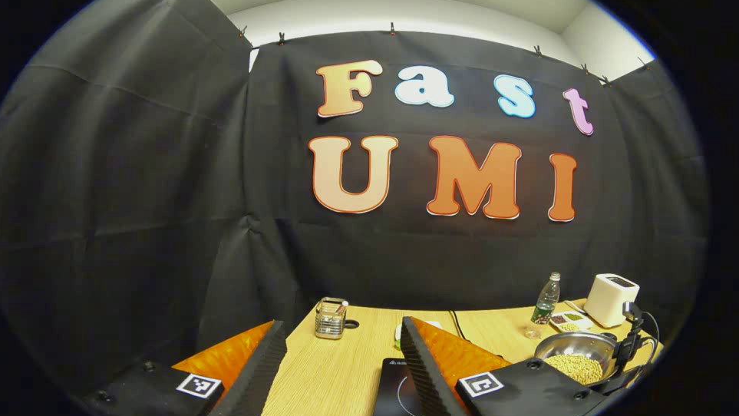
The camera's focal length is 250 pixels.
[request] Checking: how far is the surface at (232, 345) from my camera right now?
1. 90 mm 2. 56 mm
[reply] 1
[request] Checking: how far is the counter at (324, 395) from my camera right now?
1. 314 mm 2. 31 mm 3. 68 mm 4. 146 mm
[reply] 1
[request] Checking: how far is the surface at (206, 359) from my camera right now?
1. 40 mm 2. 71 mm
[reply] 2
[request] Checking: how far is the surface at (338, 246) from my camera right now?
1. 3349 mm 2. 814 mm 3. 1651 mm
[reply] 2
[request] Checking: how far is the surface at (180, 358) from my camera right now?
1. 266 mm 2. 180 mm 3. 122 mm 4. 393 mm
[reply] 4
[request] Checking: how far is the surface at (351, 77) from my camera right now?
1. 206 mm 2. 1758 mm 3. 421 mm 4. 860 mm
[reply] 4
